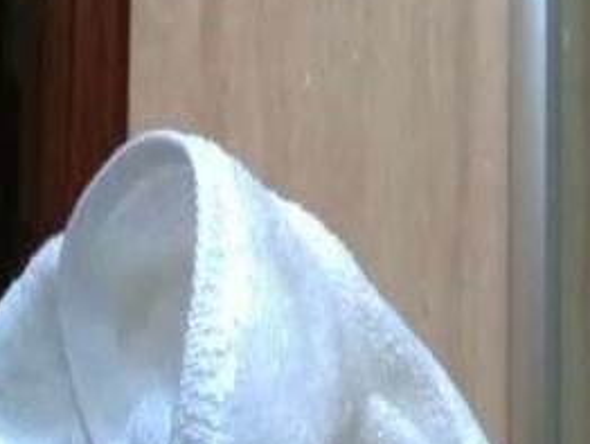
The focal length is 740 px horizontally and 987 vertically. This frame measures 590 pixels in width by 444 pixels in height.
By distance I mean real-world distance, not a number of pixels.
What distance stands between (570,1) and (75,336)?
81.0cm

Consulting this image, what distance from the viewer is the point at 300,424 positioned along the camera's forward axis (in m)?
0.180

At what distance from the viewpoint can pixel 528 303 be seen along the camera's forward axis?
85.2 centimetres

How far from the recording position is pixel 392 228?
29.22 inches

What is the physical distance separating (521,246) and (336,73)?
0.288 meters

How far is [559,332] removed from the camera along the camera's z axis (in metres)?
0.848

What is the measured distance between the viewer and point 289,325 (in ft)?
0.618

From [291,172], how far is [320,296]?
0.453 meters

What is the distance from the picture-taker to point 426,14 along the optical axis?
79.5cm

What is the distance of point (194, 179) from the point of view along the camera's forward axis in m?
0.196

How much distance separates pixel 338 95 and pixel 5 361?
50.7cm

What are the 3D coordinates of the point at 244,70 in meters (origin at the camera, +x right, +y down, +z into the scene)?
(-0.046, -0.095, 0.634)

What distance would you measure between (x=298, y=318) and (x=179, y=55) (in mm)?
427

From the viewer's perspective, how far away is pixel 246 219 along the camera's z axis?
192 mm

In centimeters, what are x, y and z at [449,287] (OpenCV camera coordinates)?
(15.3, 5.2, 79.4)

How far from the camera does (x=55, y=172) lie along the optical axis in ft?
1.655

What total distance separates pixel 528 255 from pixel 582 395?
0.180 meters

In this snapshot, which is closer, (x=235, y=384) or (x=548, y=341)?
(x=235, y=384)

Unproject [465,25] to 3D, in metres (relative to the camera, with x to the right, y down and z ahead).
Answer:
(0.173, -0.154, 0.836)
